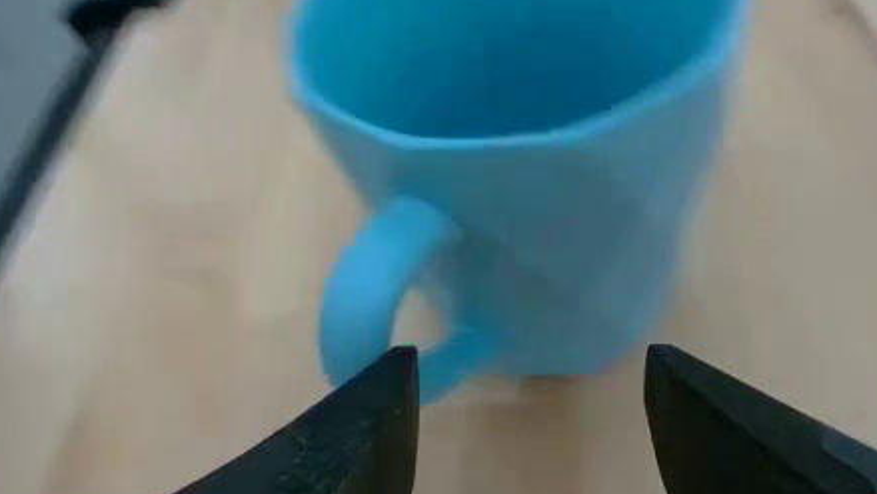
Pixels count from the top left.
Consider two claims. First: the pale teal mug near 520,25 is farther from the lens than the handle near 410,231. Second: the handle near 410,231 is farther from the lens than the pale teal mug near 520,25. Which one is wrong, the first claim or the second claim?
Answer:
The second claim
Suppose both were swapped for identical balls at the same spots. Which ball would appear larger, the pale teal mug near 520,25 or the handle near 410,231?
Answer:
The handle
